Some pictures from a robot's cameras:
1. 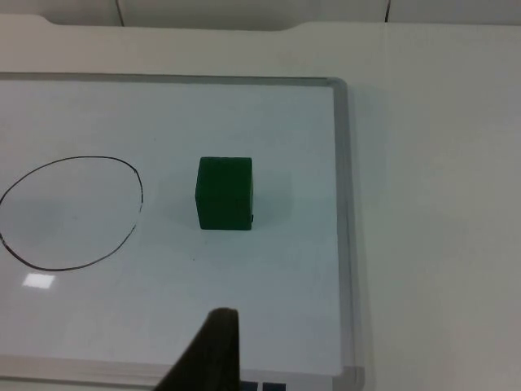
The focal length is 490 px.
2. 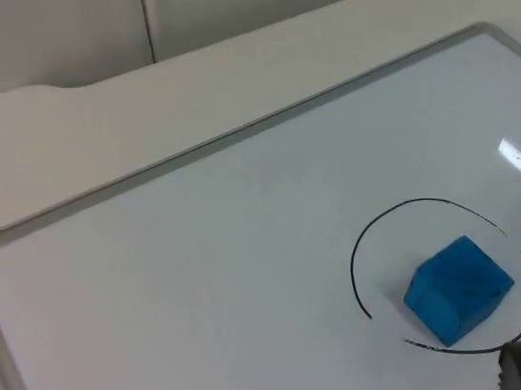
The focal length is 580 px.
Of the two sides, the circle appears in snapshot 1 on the left.
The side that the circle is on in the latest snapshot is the right.
